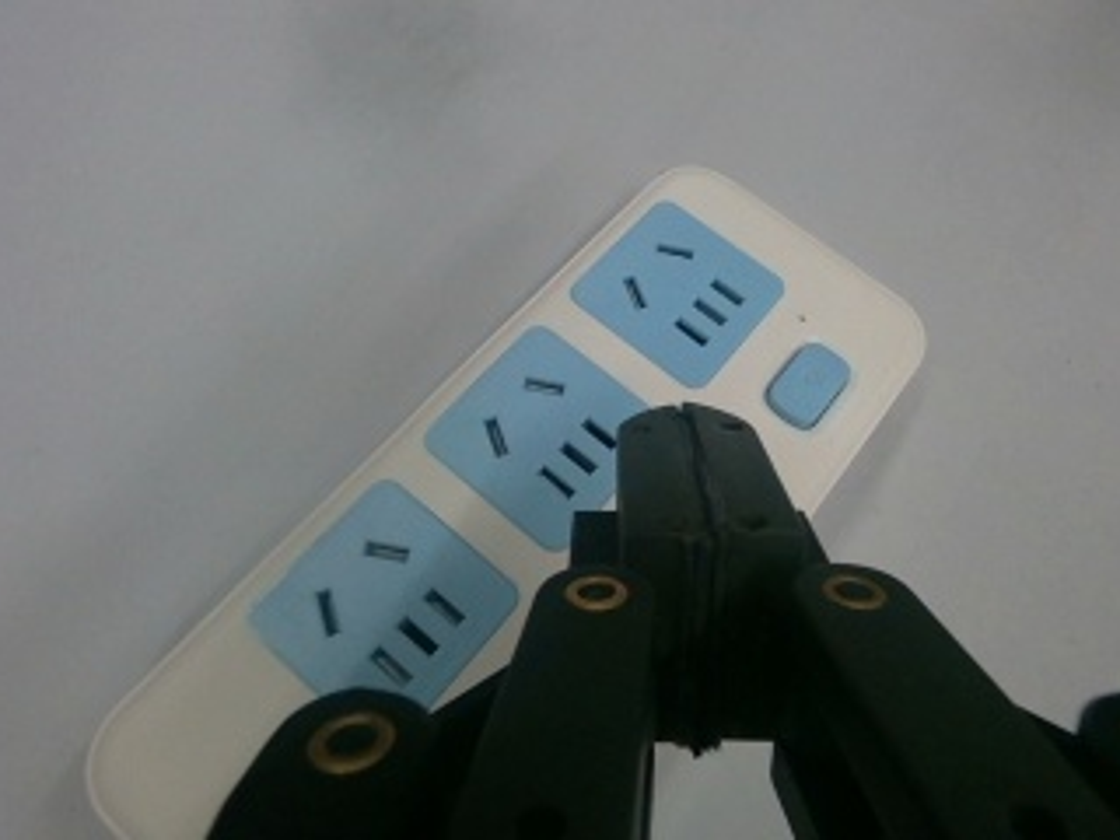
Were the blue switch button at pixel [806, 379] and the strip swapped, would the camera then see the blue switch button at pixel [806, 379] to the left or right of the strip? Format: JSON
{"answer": "left"}
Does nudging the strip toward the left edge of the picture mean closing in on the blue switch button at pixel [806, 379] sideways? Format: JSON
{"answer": "no"}
